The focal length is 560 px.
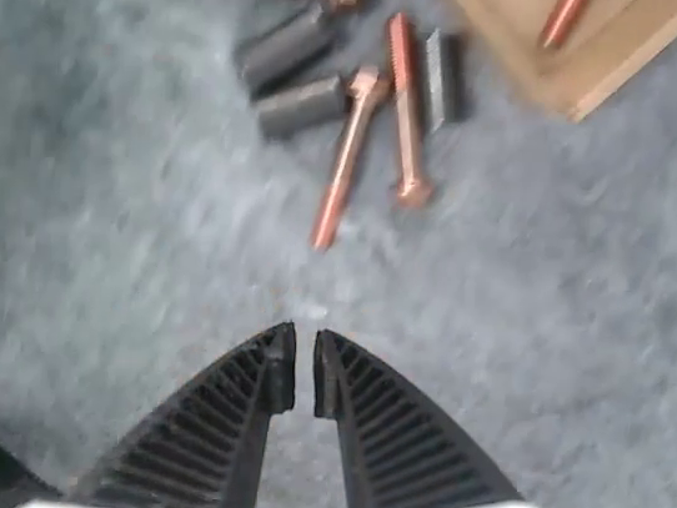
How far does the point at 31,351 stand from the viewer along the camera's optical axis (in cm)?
24.5

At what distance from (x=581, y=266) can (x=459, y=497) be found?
191 millimetres

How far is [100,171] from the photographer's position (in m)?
0.23

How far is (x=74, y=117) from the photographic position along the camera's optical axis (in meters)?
0.22

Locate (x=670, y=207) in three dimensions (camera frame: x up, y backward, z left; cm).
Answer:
(2.0, -24.2, -14.4)

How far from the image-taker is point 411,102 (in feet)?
0.72

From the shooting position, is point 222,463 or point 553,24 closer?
point 222,463

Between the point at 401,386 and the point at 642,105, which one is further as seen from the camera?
the point at 642,105

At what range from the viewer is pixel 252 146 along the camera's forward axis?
0.23 metres

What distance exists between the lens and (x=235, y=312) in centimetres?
24.6

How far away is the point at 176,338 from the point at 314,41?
0.14m

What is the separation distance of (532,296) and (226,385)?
17.9 cm

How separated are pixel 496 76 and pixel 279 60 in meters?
0.09

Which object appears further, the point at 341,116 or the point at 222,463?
the point at 341,116

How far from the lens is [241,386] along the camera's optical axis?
112 millimetres

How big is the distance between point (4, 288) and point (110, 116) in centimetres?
8.5

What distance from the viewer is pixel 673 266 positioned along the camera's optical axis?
24.9 centimetres

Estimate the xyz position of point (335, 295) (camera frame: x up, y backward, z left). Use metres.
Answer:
(-0.018, -0.247, 0.001)

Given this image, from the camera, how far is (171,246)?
0.24 m

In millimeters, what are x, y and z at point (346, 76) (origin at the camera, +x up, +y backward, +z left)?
(71, -224, -3)

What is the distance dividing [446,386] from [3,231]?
7.89 inches
